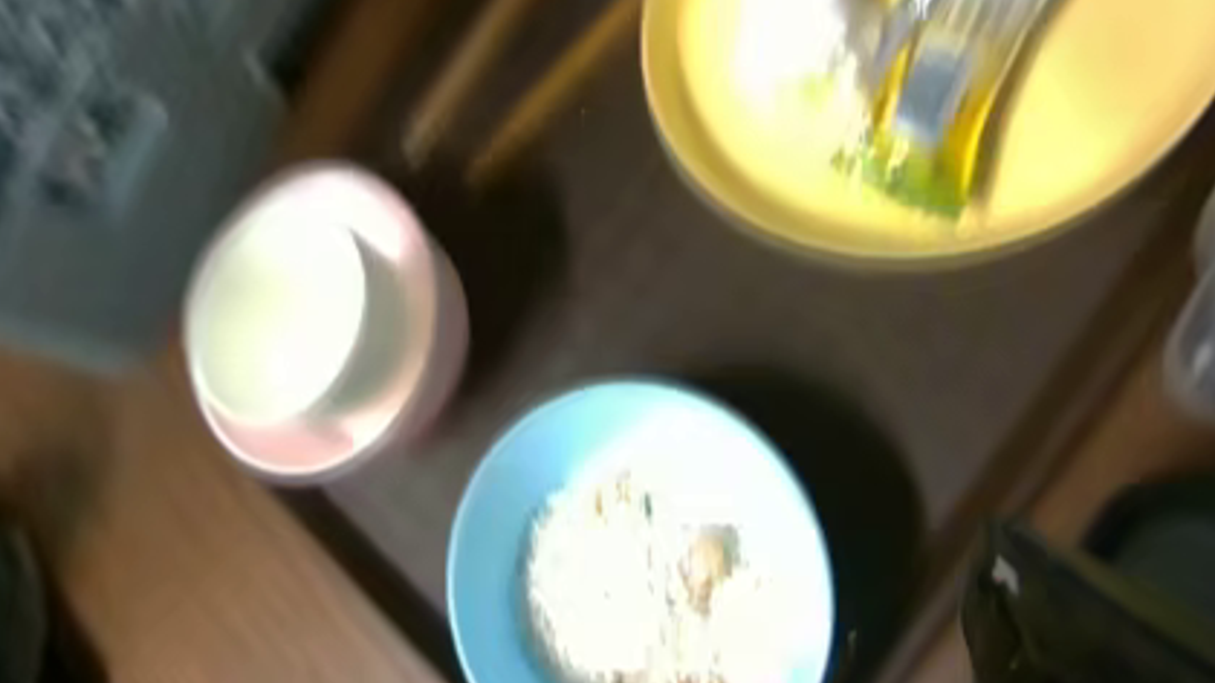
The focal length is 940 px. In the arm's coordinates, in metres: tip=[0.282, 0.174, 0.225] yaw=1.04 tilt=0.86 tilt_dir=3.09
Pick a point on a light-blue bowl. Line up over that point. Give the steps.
Light-blue bowl: pixel (661, 423)
Where the gripper would land: (819, 579)
Error right in the image ≈ -0.049 m
Error up in the image ≈ 0.049 m
Image right, in the arm's axes = (cos(yaw), sin(yaw)) = (cos(1.04), sin(1.04)) = (0.506, 0.862)
Image up, in the arm's axes = (-sin(yaw), cos(yaw)) = (-0.862, 0.506)
Move = error right * image right + error up * image up = -0.049 * (0.506, 0.862) + 0.049 * (-0.862, 0.506) = (-0.067, -0.017) m
Goal = tip + move = (0.282, 0.174) + (-0.067, -0.017) = (0.215, 0.157) m
Distance to move = sqrt((-0.067)^2 + (-0.017)^2) = 0.069 m
Lined up to begin with (within 0.02 m)? 0.069 >= 0.02, so no
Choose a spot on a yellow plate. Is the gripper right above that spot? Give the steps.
Yellow plate: pixel (1144, 36)
Where the gripper would land: (819, 579)
Error right in the image ≈ 0.105 m
Error up in the image ≈ 0.157 m
Image right, in the arm's axes = (cos(yaw), sin(yaw)) = (cos(1.04), sin(1.04)) = (0.506, 0.862)
Image up, in the arm's axes = (-sin(yaw), cos(yaw)) = (-0.862, 0.506)
Move = error right * image right + error up * image up = 0.105 * (0.506, 0.862) + 0.157 * (-0.862, 0.506) = (-0.082, 0.170) m
Goal = tip + move = (0.282, 0.174) + (-0.082, 0.170) = (0.200, 0.344) m
Distance to move = sqrt((-0.082)^2 + 0.170^2) = 0.189 m
Lined up (within 0.02 m)? 0.189 >= 0.02, so no
